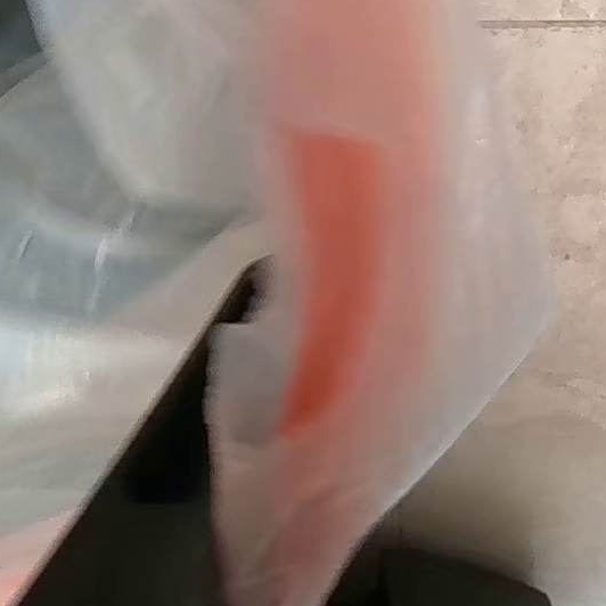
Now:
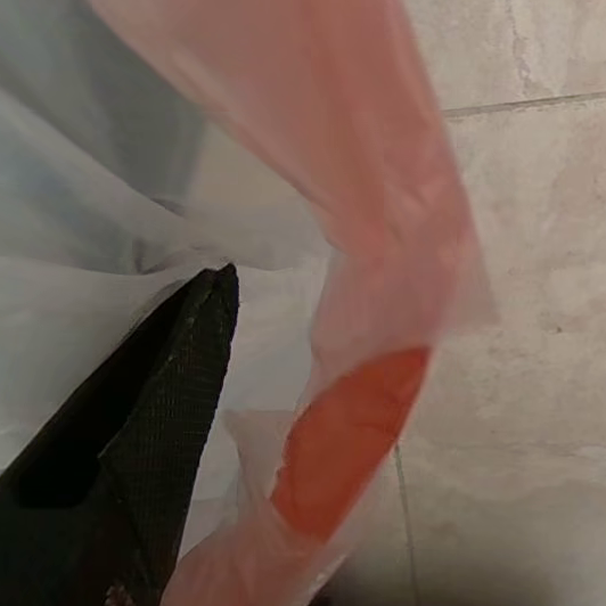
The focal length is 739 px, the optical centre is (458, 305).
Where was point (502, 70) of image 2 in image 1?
out of view
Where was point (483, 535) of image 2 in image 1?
[471, 457]
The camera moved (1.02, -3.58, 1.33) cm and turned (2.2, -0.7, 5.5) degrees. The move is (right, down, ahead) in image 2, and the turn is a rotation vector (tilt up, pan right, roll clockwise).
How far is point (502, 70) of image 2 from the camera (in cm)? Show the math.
Match in image 1: out of view, so can't triangulate
Estimated depth ~ 37.7 cm
